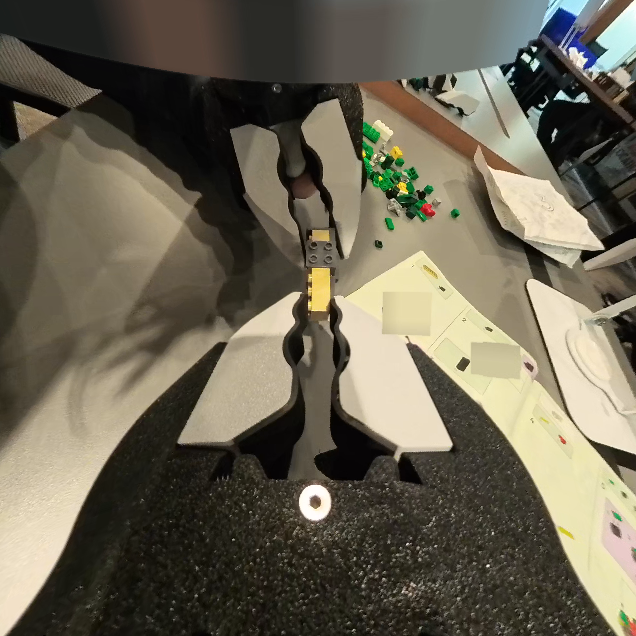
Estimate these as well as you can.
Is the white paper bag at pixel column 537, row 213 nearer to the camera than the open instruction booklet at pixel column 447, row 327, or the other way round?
open instruction booklet

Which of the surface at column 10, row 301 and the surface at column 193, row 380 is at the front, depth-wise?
surface at column 193, row 380

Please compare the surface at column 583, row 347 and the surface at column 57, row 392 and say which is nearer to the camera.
surface at column 57, row 392

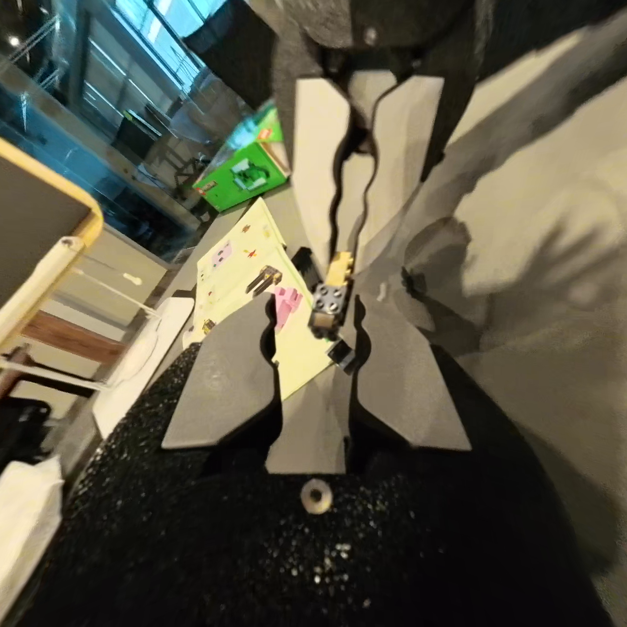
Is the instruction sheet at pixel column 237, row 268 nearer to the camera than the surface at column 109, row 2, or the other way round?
instruction sheet at pixel column 237, row 268

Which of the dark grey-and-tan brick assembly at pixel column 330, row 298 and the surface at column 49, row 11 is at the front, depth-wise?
dark grey-and-tan brick assembly at pixel column 330, row 298

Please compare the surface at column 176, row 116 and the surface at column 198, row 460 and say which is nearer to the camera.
surface at column 198, row 460

